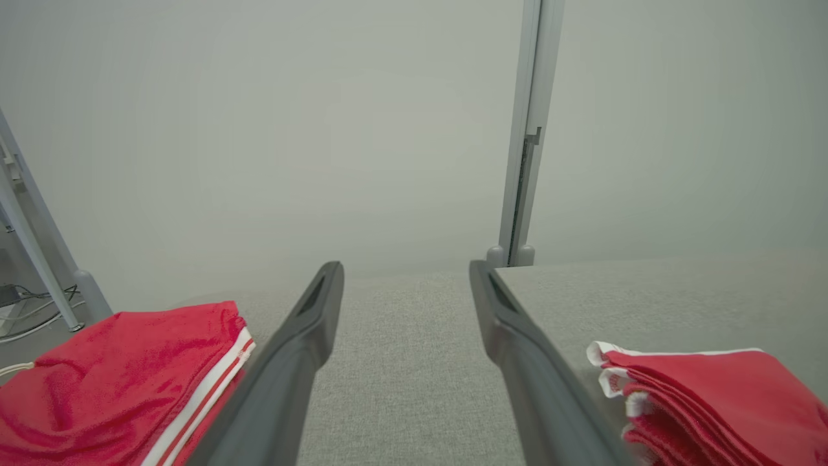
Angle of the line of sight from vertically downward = 70 degrees
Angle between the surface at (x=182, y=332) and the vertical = 61 degrees
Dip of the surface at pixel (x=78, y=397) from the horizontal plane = 16 degrees
